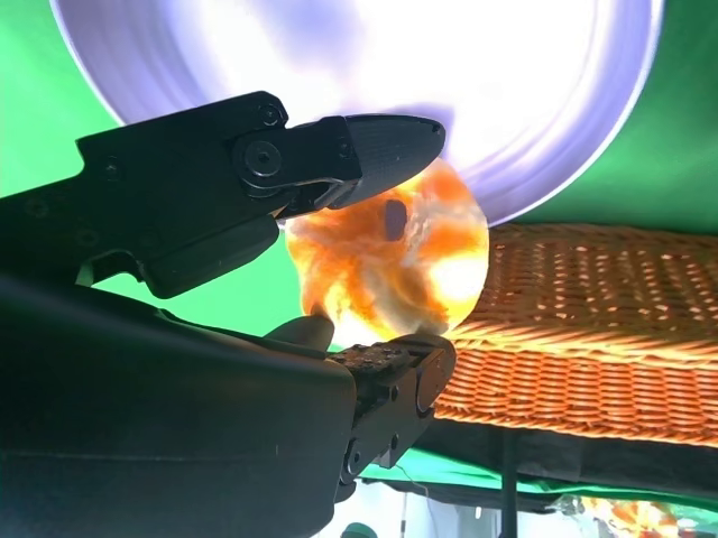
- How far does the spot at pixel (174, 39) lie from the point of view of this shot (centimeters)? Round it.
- Depth: 16 cm.
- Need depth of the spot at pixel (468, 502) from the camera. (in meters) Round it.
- About 1.22 m.
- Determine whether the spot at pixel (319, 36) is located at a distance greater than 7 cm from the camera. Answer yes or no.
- Yes.
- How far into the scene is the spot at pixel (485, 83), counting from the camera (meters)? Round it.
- The spot at pixel (485, 83) sits about 0.17 m away.
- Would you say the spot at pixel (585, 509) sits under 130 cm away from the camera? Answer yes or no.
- Yes.
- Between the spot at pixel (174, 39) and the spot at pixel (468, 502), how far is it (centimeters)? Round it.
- It comes to 134 cm.
